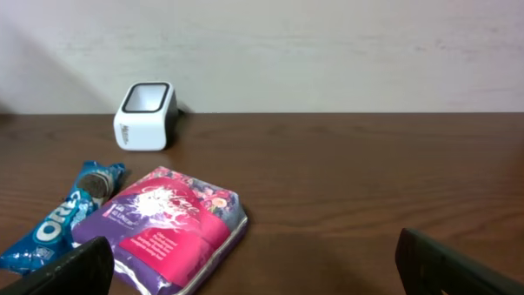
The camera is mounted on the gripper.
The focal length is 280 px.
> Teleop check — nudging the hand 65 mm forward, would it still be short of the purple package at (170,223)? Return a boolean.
true
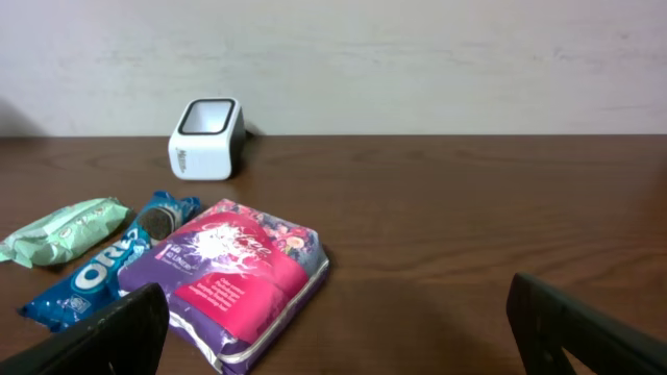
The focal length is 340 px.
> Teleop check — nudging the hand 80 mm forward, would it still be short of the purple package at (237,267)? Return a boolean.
true
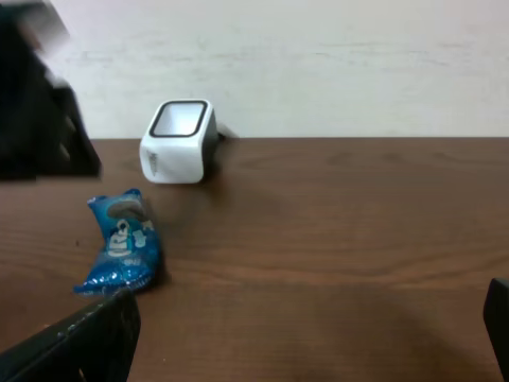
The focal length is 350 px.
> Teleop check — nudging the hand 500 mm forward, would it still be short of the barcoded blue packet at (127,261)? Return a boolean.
false
